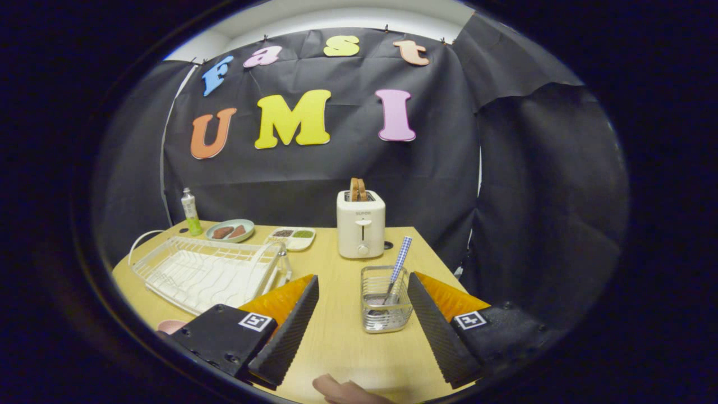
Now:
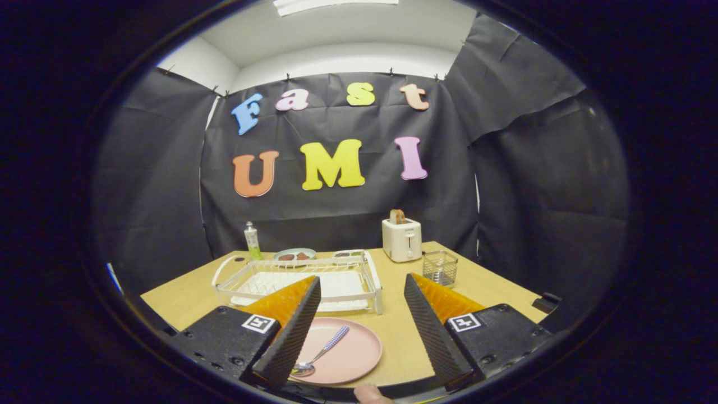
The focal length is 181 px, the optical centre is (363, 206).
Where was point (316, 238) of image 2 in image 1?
[264, 208]
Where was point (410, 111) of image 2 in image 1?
[403, 65]
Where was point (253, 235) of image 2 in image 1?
[189, 203]
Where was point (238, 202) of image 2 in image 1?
[192, 166]
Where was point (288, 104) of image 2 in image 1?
[256, 60]
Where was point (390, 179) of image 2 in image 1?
[364, 138]
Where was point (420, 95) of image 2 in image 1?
[419, 52]
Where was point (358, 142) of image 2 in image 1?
[326, 93]
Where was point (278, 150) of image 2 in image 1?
[237, 106]
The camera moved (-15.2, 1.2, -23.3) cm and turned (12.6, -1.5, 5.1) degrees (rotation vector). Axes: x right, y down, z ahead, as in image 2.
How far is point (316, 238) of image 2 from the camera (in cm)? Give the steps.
Match in image 1: (264, 208)
Lens distortion: too large to triangulate
Depth by eye: about 94.6 cm
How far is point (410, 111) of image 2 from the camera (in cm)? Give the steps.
Match in image 1: (403, 65)
Lens distortion: too large to triangulate
Depth by eye: about 101.8 cm
